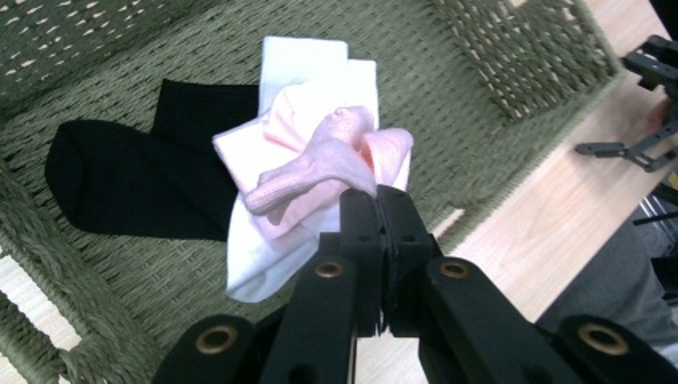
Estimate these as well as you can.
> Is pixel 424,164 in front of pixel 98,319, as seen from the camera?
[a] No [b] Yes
[a]
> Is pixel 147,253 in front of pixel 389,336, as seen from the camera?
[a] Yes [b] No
[a]
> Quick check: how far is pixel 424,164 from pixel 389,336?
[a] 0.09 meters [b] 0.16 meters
[b]
